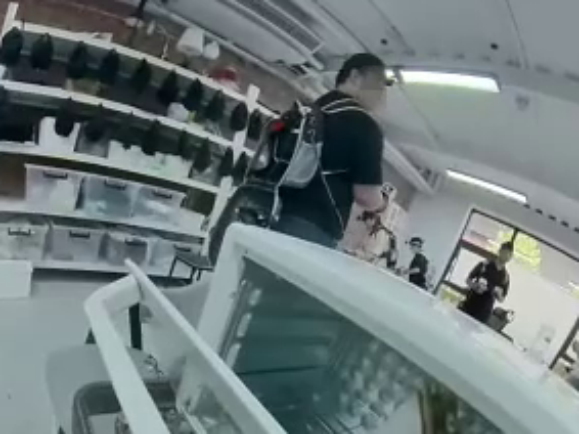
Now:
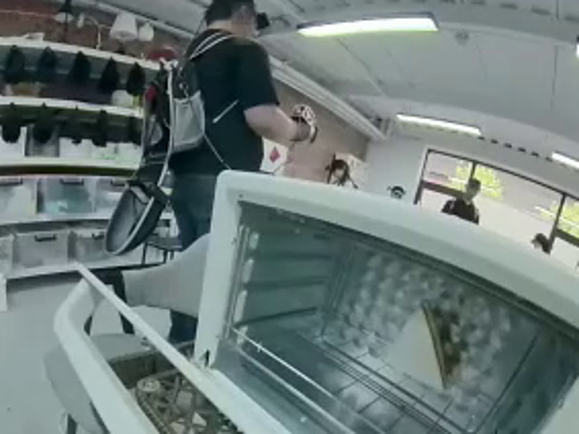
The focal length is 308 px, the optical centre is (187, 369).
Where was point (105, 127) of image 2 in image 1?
[156, 137]
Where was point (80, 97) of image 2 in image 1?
[137, 103]
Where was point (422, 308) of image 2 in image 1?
[419, 392]
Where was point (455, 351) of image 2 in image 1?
out of view
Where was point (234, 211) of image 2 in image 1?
[237, 265]
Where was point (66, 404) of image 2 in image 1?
[57, 406]
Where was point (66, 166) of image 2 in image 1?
[112, 169]
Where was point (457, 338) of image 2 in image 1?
[451, 428]
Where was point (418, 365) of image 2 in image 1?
out of view
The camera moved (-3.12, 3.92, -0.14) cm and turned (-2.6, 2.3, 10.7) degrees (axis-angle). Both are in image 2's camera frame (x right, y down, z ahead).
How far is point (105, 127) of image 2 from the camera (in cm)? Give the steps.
In image 1: (156, 137)
Lens distortion: too large to triangulate
Depth by eye ≈ 204.9 cm
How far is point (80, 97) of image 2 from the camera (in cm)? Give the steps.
In image 1: (137, 103)
Lens distortion: too large to triangulate
Depth by eye ≈ 183.6 cm
